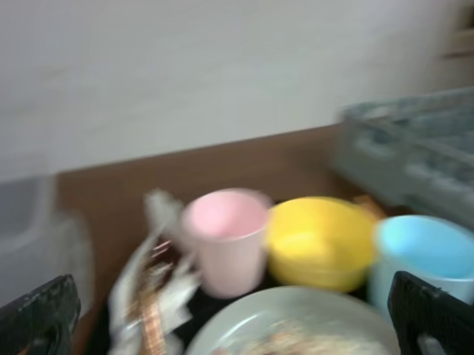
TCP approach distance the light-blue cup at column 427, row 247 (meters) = 0.153
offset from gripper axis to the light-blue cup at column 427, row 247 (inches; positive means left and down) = (-6.6, 4.2)
